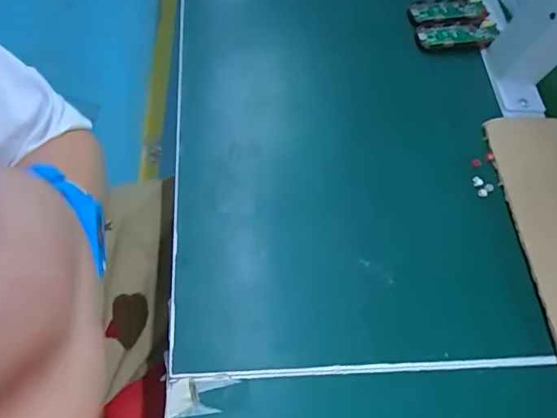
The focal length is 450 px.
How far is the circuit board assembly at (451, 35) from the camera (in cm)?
44.9
